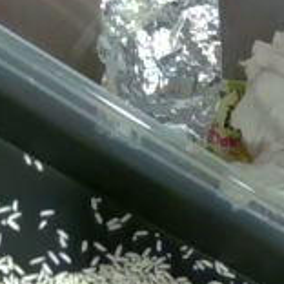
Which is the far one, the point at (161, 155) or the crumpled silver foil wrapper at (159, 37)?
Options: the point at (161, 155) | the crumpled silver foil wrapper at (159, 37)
the crumpled silver foil wrapper at (159, 37)
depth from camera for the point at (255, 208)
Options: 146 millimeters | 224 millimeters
224 millimeters
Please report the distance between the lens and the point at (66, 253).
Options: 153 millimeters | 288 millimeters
288 millimeters
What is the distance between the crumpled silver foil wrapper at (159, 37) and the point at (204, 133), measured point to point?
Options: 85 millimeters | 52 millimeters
52 millimeters
